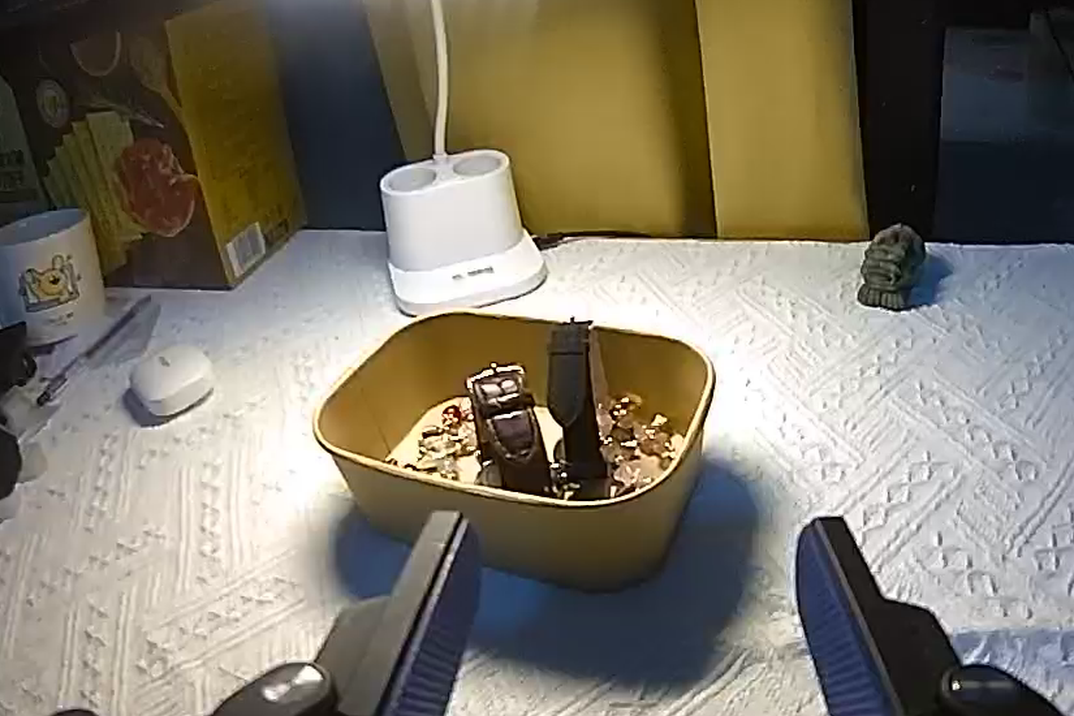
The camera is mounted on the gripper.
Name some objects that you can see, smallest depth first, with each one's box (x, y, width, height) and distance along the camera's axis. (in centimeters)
1. yellow plastic basin: [314, 312, 401, 279], 28.8 cm
2. small dark figurine: [466, 365, 86, 131], 29.8 cm
3. small dark figurine: [548, 320, 63, 176], 32.1 cm
4. white computer mouse: [130, 345, 83, 75], 42.2 cm
5. small dark figurine: [857, 225, 69, 86], 45.1 cm

